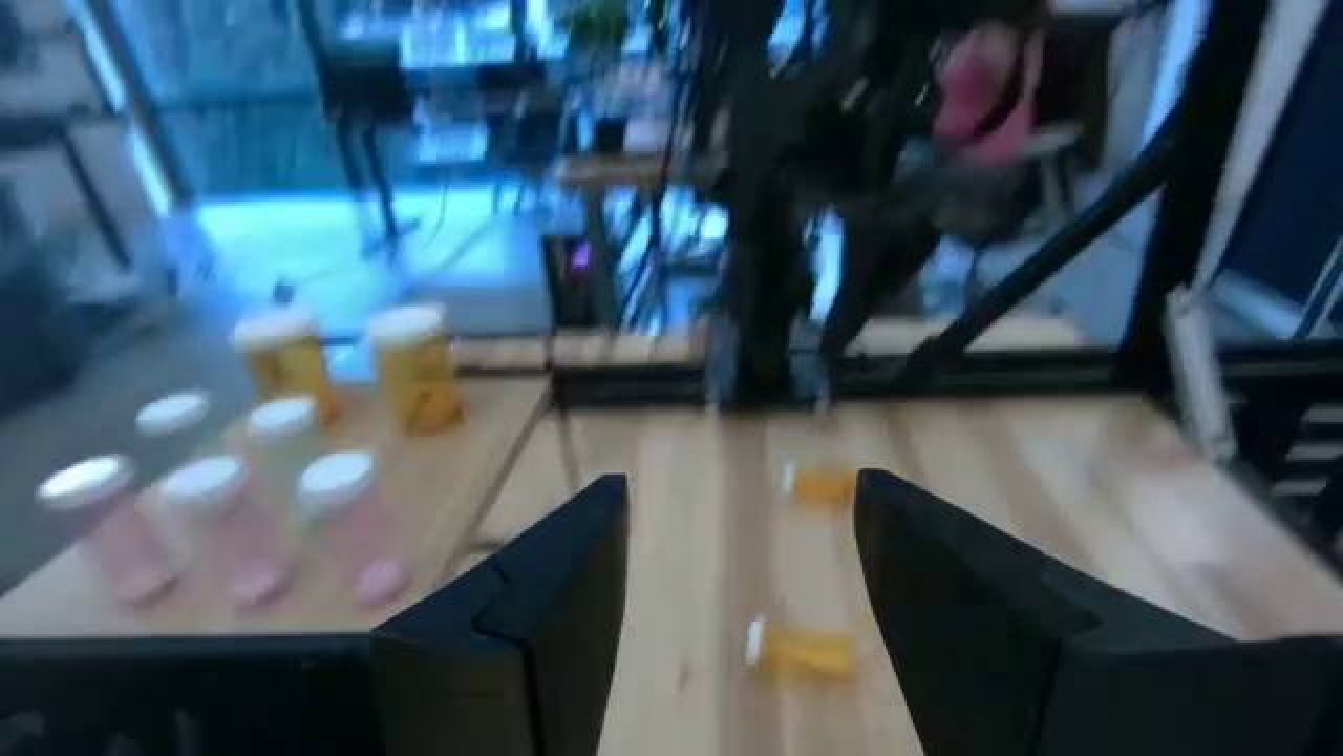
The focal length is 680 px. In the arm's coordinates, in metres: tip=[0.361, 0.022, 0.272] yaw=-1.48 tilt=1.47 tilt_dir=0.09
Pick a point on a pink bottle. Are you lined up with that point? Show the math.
Pink bottle: pixel (87, 492)
Going straight down, the gripper lands: below the image
Gap right in the image ≈ -0.245 m
Gap up in the image ≈ 0.125 m
Image right, in the arm's axes = (cos(yaw), sin(yaw)) = (cos(-1.48), sin(-1.48)) = (0.091, -0.996)
Image up, in the arm's axes = (-sin(yaw), cos(yaw)) = (0.996, 0.091)
Move = gap right × image right + gap up × image up = -0.245 × (0.091, -0.996) + 0.125 × (0.996, 0.091) = (0.102, 0.255) m
Goal = tip + move = (0.361, 0.022) + (0.102, 0.255) = (0.463, 0.277) m
Length of the move = √(0.102² + 0.255²) = 0.275 m
Lined up (within 0.02 m)? 0.275 ≥ 0.02, so no
